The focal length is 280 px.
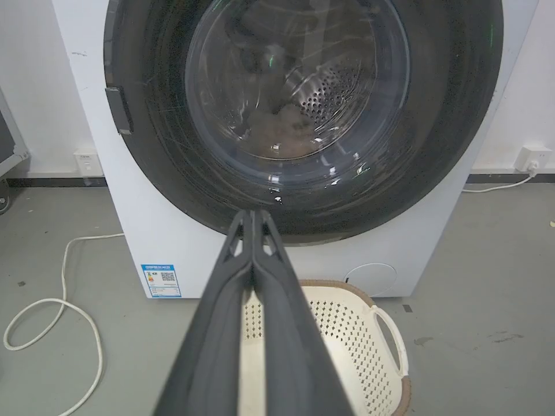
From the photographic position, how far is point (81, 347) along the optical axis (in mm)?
566

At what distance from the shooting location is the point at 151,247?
1.788 ft

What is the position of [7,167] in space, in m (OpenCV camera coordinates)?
(-0.937, -0.139, 0.891)

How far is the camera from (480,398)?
1.747 ft

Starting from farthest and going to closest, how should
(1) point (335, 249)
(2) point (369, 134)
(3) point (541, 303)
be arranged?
(3) point (541, 303) → (1) point (335, 249) → (2) point (369, 134)

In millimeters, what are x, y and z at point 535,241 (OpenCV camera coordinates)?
(787, 103, 888)

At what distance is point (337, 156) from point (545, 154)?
1.086m

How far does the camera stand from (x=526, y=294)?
72.6 centimetres

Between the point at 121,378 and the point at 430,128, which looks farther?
the point at 121,378

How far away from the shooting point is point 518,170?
1128mm

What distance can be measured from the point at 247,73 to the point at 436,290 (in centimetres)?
68.1

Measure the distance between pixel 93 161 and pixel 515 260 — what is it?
55.14 inches

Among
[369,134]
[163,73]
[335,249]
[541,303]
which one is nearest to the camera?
[163,73]

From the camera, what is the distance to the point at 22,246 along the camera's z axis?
0.802 m

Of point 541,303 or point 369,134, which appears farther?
point 541,303

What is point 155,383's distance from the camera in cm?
52.2

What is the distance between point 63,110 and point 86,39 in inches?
29.93

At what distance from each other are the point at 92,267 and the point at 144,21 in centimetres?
67.7

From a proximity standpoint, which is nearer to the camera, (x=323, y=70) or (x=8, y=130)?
(x=323, y=70)

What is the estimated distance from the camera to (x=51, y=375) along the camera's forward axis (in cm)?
52.0

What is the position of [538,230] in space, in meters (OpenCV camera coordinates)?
(0.837, 0.071, 0.932)

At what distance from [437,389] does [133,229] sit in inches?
25.45

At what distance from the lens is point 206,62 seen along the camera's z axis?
0.385 meters
